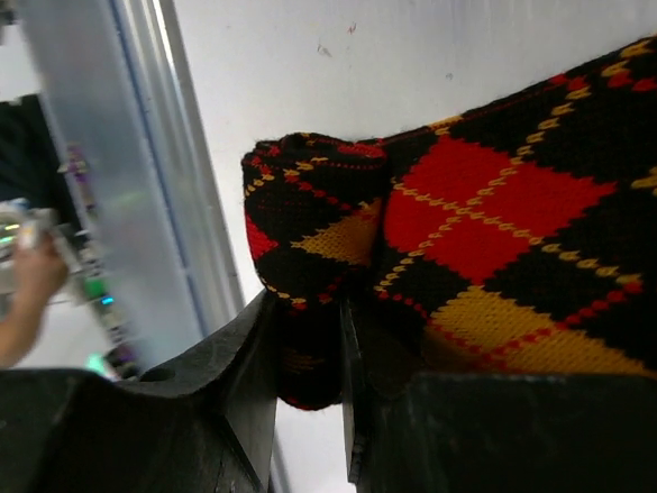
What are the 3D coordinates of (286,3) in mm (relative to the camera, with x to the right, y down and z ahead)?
(-14, -79, 142)

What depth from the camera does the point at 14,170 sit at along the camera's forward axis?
36.60 inches

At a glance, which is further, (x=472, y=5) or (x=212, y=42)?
(x=212, y=42)

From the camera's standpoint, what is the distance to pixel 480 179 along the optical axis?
93 mm

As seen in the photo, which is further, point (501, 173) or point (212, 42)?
point (212, 42)

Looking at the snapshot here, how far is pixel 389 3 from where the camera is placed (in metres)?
0.110

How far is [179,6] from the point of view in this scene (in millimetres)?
204

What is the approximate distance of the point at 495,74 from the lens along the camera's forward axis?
9.4 centimetres

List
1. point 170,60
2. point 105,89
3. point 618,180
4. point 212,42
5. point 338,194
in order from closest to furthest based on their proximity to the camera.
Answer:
1. point 618,180
2. point 338,194
3. point 212,42
4. point 170,60
5. point 105,89

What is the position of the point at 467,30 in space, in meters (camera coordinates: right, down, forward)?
(0.031, -0.048, 0.096)

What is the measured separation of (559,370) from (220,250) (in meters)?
0.203

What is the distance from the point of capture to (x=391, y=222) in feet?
0.370

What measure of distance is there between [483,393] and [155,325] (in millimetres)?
506

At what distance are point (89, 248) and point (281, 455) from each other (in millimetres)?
539

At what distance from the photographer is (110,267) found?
0.619m

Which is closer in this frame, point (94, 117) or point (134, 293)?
point (94, 117)

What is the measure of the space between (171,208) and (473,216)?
0.251 metres

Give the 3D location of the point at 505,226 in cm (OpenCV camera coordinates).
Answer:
(3.6, -0.4, 8.9)

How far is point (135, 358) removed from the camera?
72.2 cm

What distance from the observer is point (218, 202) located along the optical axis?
0.241 m

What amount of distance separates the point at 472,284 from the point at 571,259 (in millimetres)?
21

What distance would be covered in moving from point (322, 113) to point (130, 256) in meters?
0.396

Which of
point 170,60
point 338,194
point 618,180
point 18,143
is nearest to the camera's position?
point 618,180
